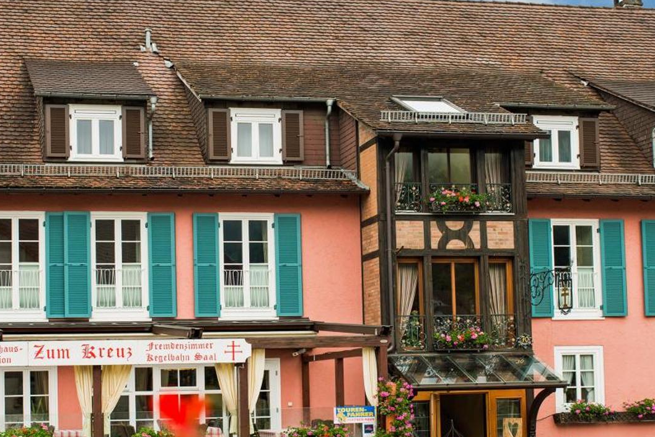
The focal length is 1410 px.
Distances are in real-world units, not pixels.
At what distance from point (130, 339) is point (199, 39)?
9550mm

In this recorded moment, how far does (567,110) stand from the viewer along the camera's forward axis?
27563 millimetres

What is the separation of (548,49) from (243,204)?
9.59 m

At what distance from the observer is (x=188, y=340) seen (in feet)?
71.2

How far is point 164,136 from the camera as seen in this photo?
26.6m

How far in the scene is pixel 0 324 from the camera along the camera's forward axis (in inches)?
933

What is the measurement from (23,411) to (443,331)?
7.35 metres

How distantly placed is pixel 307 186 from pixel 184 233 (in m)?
2.40

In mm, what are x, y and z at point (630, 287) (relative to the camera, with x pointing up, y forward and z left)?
(-1348, 27551, -5939)

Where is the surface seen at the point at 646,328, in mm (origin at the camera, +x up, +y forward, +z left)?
(-2159, 27509, -6236)

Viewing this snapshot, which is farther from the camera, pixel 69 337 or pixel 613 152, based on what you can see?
pixel 613 152

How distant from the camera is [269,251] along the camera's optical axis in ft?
85.1

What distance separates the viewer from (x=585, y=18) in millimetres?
33862

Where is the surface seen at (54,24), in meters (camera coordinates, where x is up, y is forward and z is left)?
(4.03, 29.52, 5.66)

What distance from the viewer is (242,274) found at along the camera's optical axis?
25719mm

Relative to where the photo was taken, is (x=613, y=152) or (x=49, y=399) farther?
(x=613, y=152)

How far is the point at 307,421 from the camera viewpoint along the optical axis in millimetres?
22178

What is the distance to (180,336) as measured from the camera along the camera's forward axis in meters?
23.7

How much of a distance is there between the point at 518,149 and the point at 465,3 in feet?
28.8

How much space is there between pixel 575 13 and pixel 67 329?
632 inches

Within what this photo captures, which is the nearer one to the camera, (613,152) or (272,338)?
(272,338)
